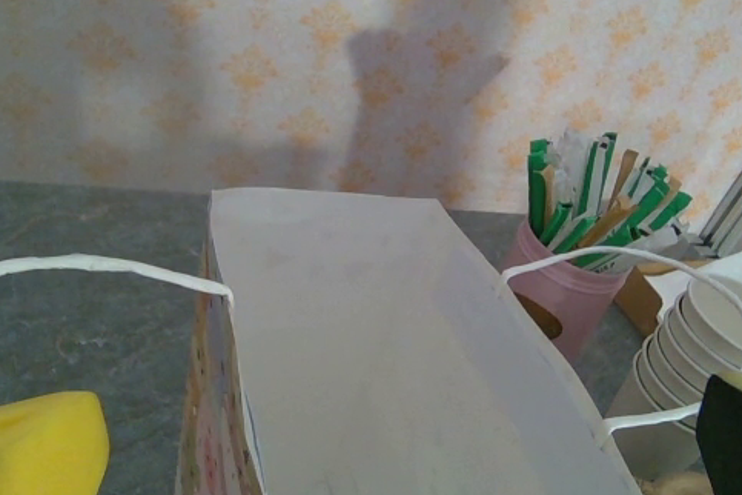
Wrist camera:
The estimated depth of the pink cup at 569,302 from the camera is 518 mm.
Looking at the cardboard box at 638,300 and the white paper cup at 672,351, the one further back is the cardboard box.
